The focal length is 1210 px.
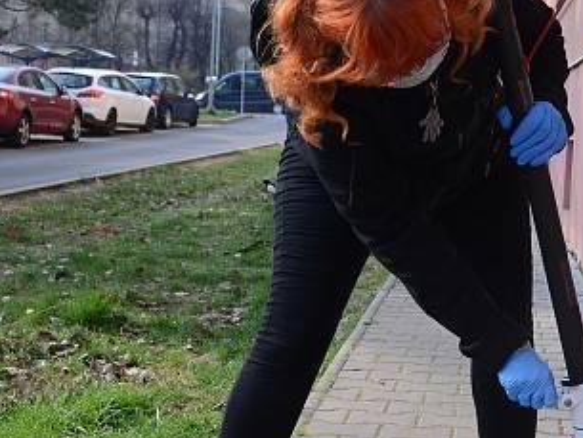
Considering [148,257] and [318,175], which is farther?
[148,257]

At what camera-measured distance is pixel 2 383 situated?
5287mm

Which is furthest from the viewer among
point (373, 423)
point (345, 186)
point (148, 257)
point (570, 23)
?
point (570, 23)

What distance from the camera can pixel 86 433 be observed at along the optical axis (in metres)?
4.46

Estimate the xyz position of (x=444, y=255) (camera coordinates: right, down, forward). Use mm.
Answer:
(329, 78, 2577)

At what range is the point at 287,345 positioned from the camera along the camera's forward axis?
2.90 meters

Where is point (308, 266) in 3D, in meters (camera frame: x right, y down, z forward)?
(0.04, 0.11, 2.88)

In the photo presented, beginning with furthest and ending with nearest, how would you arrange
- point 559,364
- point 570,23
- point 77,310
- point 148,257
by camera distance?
point 570,23, point 148,257, point 77,310, point 559,364

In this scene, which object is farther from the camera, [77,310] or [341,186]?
[77,310]

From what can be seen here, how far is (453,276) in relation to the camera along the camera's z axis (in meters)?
2.56

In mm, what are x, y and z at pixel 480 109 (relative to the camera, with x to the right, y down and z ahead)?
(411, -237, 2591)

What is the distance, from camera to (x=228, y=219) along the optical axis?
12.2 metres

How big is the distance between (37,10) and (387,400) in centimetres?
5872

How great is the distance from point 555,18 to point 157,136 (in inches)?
1143

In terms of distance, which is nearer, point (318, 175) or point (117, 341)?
point (318, 175)

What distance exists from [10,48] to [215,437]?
6390 cm

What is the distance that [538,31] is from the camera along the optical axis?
111 inches

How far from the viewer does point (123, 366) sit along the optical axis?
18.4ft

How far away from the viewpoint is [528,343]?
2.60m

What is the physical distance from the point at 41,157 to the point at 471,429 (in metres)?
17.8

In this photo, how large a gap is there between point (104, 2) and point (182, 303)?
5522 cm

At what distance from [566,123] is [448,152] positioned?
12.0 inches

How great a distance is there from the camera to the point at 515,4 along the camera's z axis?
2796 millimetres
